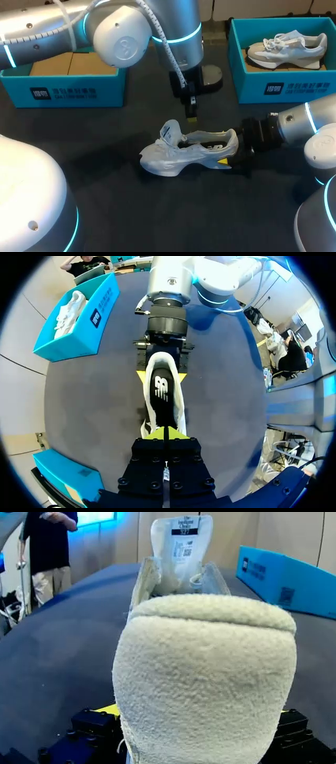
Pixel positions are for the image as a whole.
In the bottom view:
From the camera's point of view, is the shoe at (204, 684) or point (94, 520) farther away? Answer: point (94, 520)
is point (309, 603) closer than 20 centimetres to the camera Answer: nope
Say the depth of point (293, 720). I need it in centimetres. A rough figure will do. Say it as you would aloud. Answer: six centimetres
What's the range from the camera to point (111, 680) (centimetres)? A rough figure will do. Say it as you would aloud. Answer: seventeen centimetres
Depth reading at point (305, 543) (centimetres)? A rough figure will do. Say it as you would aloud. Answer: one hundred fourteen centimetres
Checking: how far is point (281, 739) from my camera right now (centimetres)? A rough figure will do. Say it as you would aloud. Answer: five centimetres
